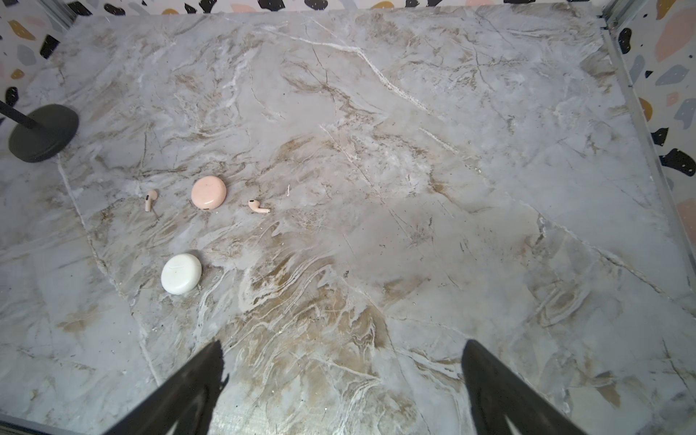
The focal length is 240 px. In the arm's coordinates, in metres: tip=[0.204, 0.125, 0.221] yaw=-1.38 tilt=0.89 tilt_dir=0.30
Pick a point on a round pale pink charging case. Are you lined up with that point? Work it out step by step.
Round pale pink charging case: at (208, 192)
Spot straight below the gripper: (364, 337)
Error right in the image ≈ -0.217 m
Error up in the image ≈ 0.179 m
Image right, in the arm's axes = (cos(yaw), sin(yaw)) = (cos(-1.38), sin(-1.38)) = (0.190, -0.982)
Image up, in the arm's axes = (-sin(yaw), cos(yaw)) = (0.982, 0.190)
Move = error right × image right + error up × image up = -0.217 × (0.190, -0.982) + 0.179 × (0.982, 0.190) = (0.135, 0.247) m
Target = tip + move = (0.204, 0.125) + (0.135, 0.247) = (0.339, 0.372) m
Length of the move = √(0.135² + 0.247²) = 0.281 m
Lined up (within 0.02 m)? 0.281 ≥ 0.02, so no
